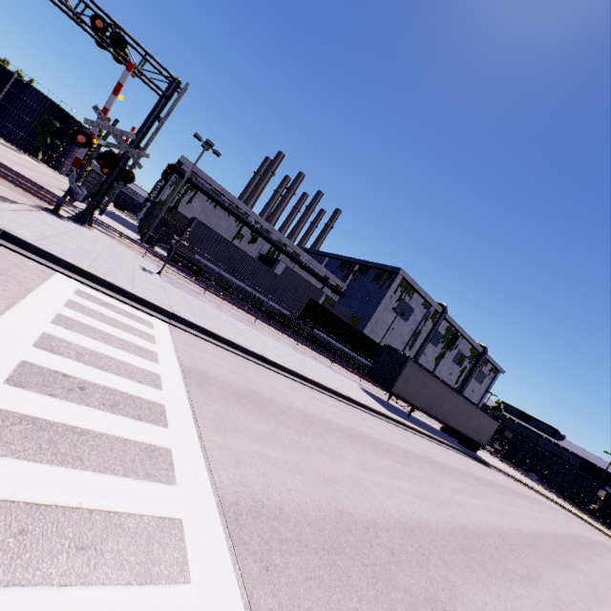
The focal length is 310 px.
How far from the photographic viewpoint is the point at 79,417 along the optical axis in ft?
11.4

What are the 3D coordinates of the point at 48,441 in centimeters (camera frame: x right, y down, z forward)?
(-247, 131, 293)

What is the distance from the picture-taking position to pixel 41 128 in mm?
63375

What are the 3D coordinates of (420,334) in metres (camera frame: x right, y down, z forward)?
(19.32, 4.89, 51.31)

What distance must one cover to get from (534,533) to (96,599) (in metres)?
16.2

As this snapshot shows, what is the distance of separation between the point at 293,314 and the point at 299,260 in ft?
61.3

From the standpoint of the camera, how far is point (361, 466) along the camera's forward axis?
7.46 metres

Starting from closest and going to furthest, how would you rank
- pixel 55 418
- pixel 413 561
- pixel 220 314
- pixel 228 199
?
pixel 55 418, pixel 413 561, pixel 220 314, pixel 228 199

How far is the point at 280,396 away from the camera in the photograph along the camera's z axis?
8.90 m

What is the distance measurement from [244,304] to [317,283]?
22.9m

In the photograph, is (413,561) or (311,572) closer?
(311,572)

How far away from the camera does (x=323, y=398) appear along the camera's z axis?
40.1 feet

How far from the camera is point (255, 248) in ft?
145

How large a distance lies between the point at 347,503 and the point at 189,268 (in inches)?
875

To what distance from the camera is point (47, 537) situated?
219 centimetres

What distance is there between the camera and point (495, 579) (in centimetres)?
597

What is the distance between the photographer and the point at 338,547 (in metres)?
4.02

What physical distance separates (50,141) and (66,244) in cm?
7889

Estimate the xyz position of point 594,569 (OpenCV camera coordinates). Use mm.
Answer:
(11831, 10814, 12516)

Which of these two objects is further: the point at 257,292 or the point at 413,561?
the point at 257,292

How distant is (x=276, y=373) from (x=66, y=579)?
9.40m

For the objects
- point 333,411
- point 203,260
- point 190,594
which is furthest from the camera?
point 203,260

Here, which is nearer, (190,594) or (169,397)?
(190,594)
